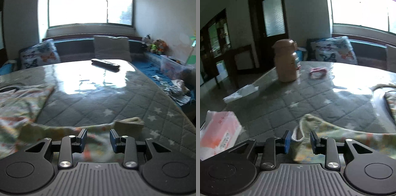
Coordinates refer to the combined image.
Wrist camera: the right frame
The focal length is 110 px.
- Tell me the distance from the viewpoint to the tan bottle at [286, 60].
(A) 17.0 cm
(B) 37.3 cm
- B
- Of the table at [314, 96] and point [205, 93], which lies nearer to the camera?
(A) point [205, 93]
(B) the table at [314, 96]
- B
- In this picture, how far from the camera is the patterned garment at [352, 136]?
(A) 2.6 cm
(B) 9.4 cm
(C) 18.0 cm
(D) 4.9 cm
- C
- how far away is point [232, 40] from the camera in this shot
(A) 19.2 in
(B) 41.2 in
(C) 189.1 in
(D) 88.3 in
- D
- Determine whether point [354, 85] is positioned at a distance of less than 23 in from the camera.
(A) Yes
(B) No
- A
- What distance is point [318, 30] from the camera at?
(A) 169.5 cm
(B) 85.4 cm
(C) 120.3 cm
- A
